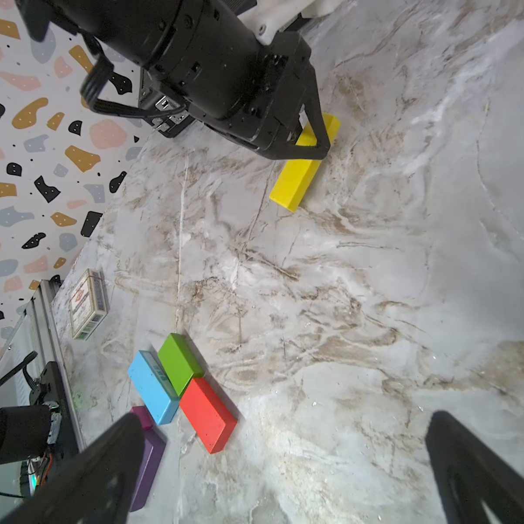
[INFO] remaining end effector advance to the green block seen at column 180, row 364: 16.5 centimeters
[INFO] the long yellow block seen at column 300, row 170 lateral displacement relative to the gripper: Right: 1.0 centimeters
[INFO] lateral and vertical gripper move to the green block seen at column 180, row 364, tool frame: Left: 11.2 centimeters, down: 14.0 centimeters
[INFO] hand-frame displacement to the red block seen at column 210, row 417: Left: 7.1 centimeters, down: 15.1 centimeters, forward: 11.7 centimeters
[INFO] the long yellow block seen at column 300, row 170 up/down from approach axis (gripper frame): Up: 3.4 centimeters
